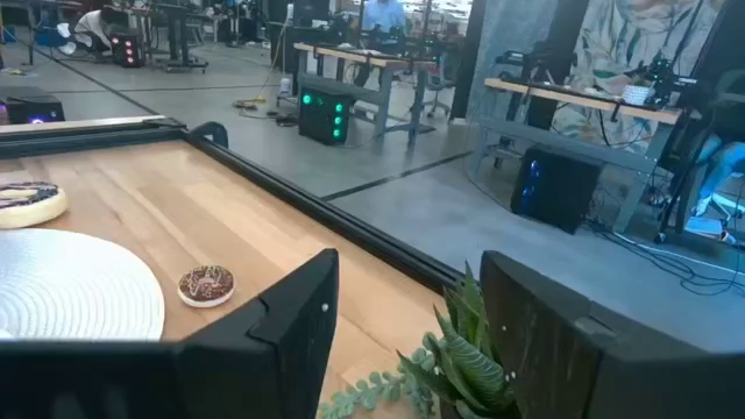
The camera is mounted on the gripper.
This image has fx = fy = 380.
**Question:** Is the width of the mini brown donut @ (205, 284) under 2 cm?
**Answer:** no

**Question:** The chocolate donut @ (32, 199) is the goal: which vertical direction on screen gets the mini brown donut @ (205, 284) there?
**Answer:** up

**Question:** Keeping the chocolate donut @ (32, 199) where it is, which way must the mini brown donut @ (205, 284) be moved to reach it, right or left?
**Answer:** left

